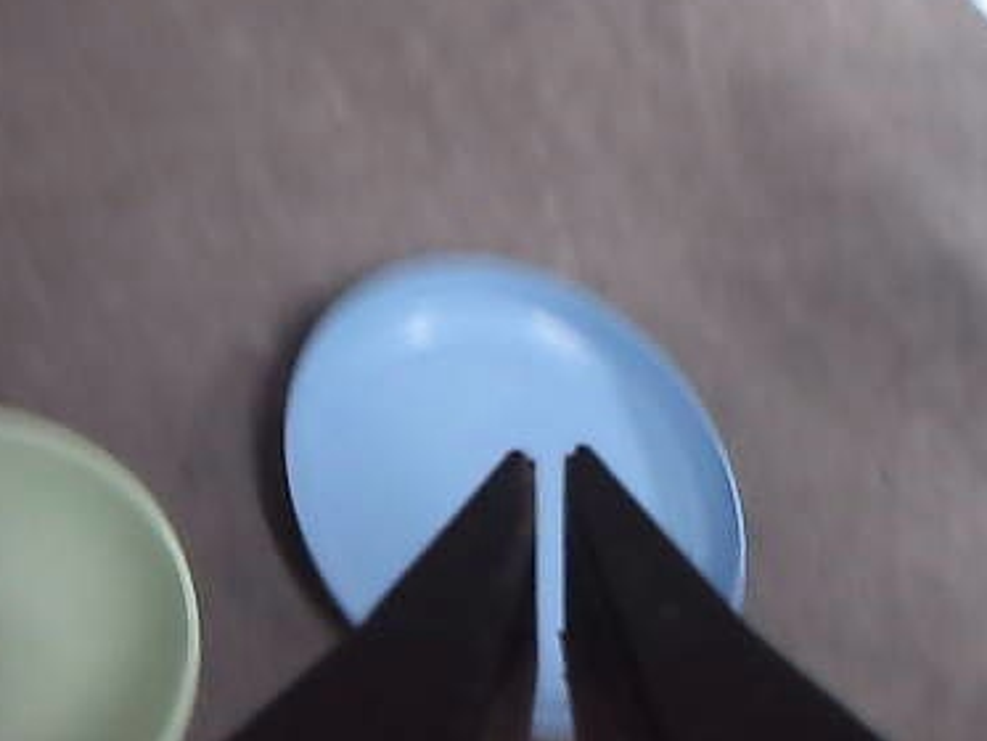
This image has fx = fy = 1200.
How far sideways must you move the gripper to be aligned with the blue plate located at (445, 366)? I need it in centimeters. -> left: 4.7 centimeters
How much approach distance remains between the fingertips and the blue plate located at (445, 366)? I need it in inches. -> 14.0 inches
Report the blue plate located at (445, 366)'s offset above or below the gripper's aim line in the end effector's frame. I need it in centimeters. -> down: 17.9 centimeters
